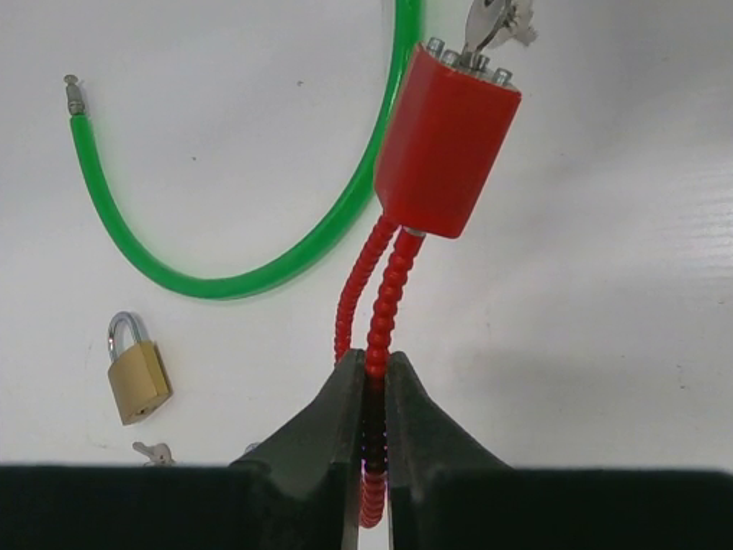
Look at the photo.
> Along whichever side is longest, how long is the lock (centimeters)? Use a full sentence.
The physical length of the lock comes to roughly 7.5 cm.
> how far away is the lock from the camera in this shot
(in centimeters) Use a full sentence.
The distance between the lens and the lock is 35.9 cm.
